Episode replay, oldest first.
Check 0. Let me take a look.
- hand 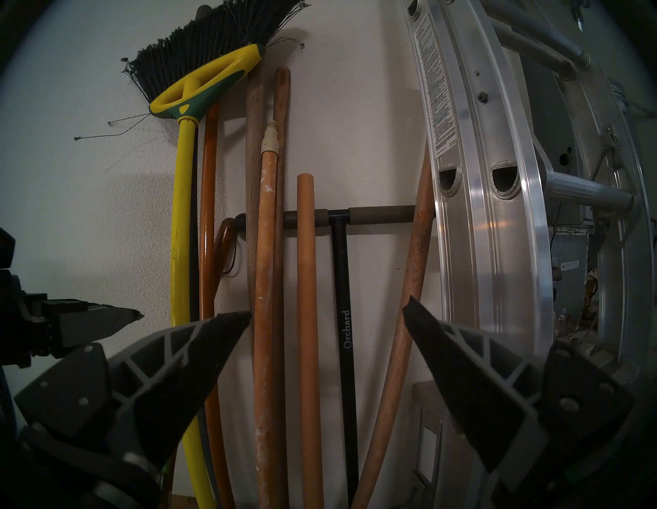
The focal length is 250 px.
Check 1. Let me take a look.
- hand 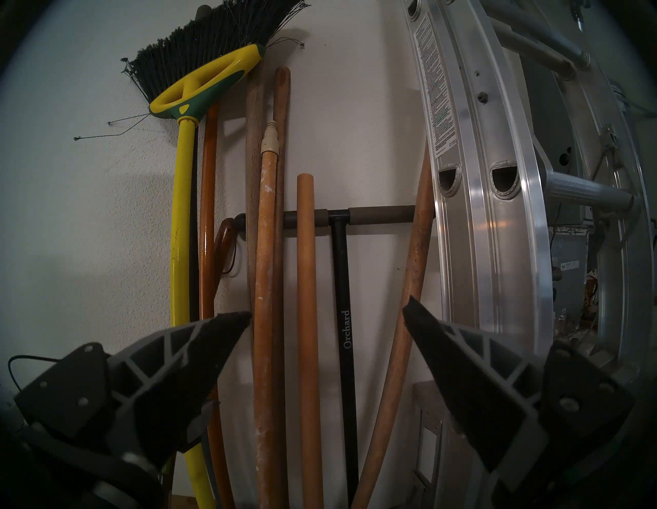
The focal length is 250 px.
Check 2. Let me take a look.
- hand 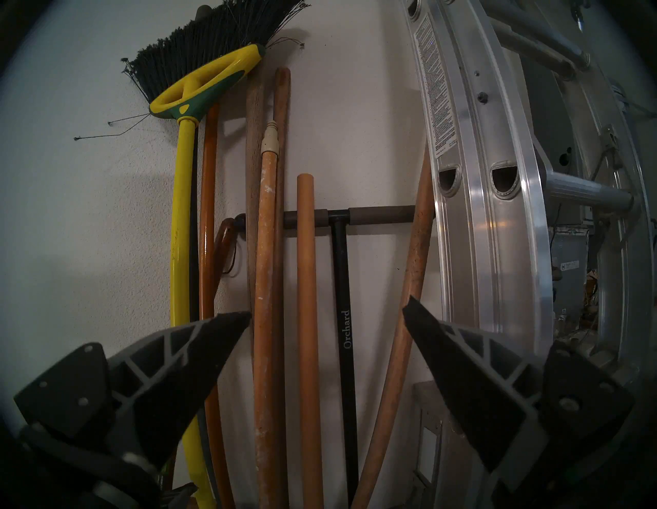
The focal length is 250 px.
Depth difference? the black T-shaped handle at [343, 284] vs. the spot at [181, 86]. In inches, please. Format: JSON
{"answer_in": 5.6}
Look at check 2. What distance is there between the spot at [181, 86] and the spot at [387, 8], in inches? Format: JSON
{"answer_in": 20.7}
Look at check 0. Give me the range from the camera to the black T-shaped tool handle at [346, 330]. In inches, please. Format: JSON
{"answer_in": 20.0}
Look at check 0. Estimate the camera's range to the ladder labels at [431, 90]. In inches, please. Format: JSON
{"answer_in": 12.8}
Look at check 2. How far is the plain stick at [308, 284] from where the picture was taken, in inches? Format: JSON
{"answer_in": 15.9}
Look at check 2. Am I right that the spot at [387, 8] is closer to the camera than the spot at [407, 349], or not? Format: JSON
{"answer": false}
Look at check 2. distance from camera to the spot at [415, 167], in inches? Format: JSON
{"answer_in": 21.2}
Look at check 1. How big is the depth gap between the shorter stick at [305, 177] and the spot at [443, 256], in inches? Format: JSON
{"answer_in": 5.2}
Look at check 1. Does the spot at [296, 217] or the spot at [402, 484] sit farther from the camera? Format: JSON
{"answer": "spot at [402, 484]"}
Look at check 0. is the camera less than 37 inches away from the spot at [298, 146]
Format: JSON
{"answer": true}
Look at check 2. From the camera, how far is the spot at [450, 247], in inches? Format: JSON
{"answer_in": 12.1}
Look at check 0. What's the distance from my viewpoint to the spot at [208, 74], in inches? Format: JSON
{"answer_in": 14.3}
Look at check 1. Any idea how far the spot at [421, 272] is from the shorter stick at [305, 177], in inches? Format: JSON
{"answer_in": 10.3}
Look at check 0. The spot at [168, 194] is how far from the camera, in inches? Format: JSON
{"answer_in": 18.2}
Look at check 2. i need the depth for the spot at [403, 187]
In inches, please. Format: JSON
{"answer_in": 21.2}
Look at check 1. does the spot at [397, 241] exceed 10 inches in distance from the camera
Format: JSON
{"answer": true}
